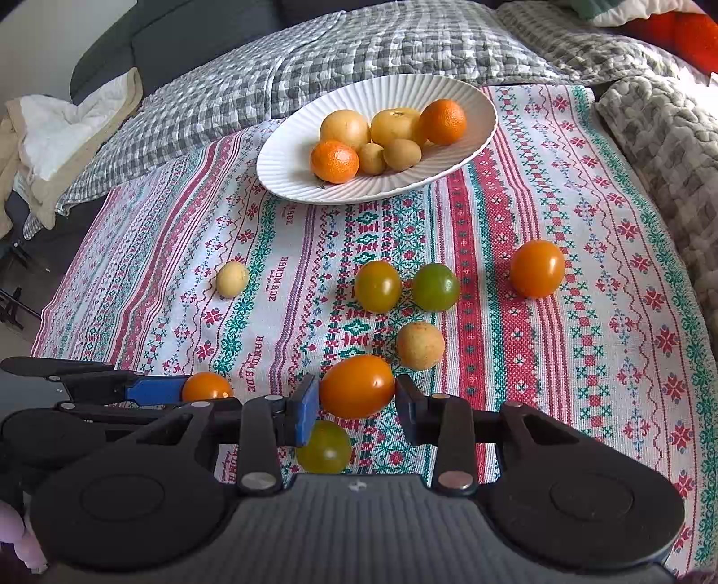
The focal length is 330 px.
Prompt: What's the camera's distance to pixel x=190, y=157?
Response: ~412 mm

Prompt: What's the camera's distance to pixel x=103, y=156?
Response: ~557 mm

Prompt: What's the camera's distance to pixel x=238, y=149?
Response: ~376 mm

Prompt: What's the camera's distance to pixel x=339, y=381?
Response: ~138 mm

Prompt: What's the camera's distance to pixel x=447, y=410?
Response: ~90 mm

